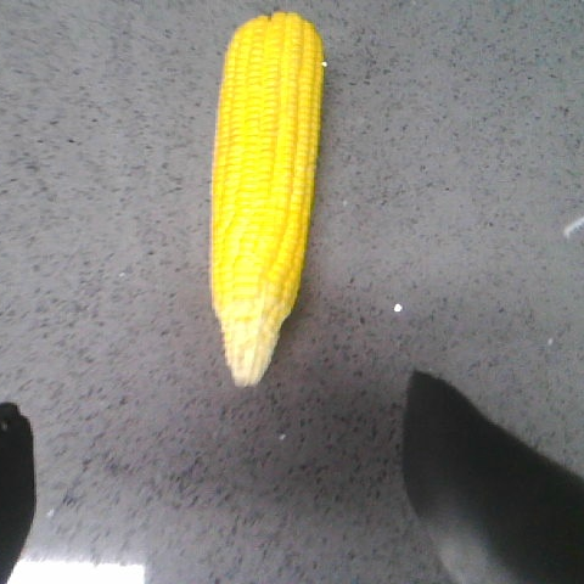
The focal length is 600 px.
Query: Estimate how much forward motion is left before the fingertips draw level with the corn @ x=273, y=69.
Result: 21 centimeters ahead.
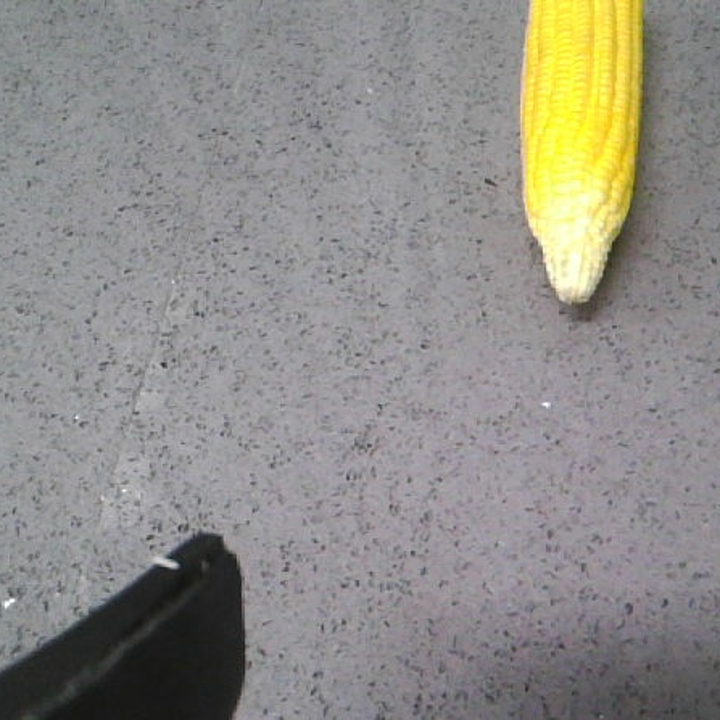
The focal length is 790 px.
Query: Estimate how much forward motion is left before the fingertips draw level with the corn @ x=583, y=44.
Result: 25 centimeters ahead.
